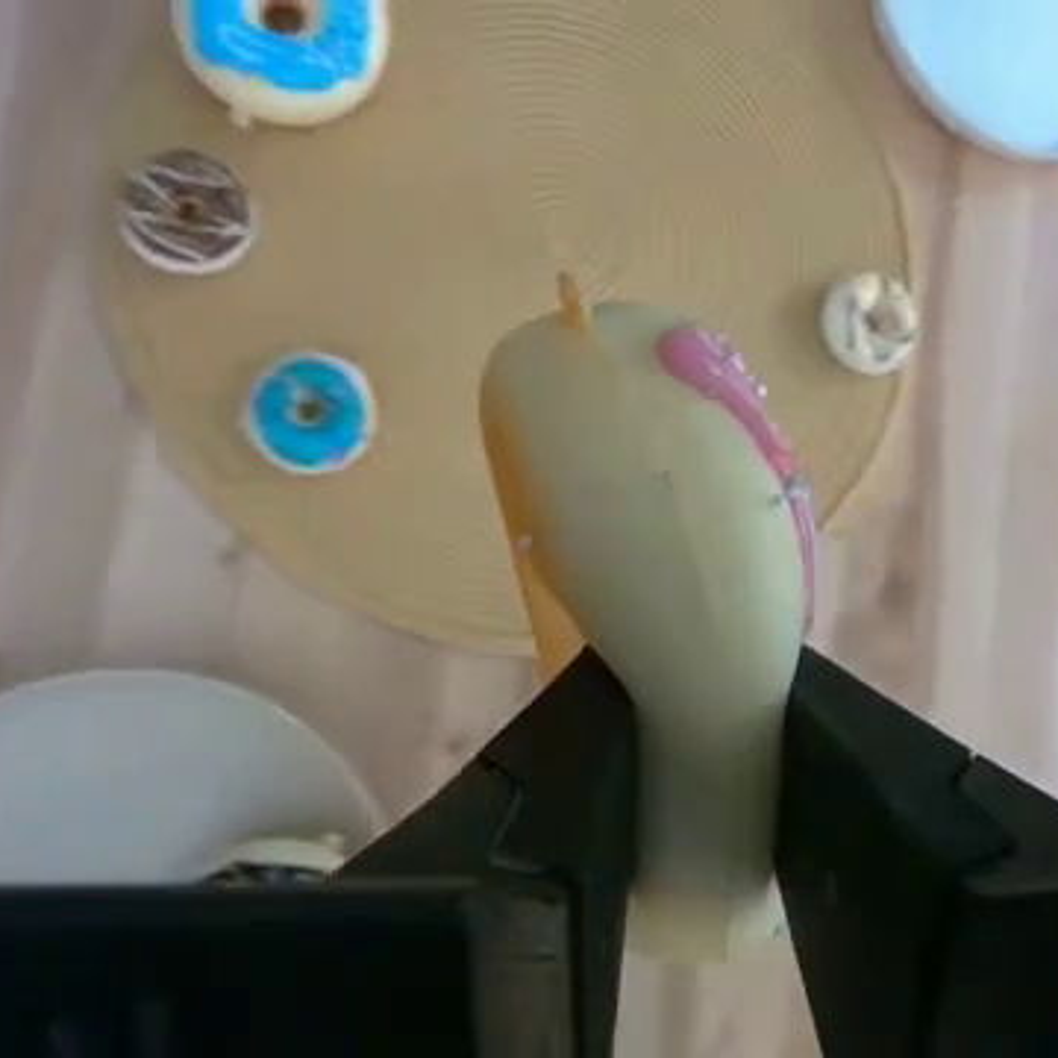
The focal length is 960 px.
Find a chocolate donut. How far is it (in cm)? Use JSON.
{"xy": [192, 221], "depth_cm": 37.3}
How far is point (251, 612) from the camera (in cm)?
38.1
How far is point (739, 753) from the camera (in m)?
0.09
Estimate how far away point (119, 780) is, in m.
0.35
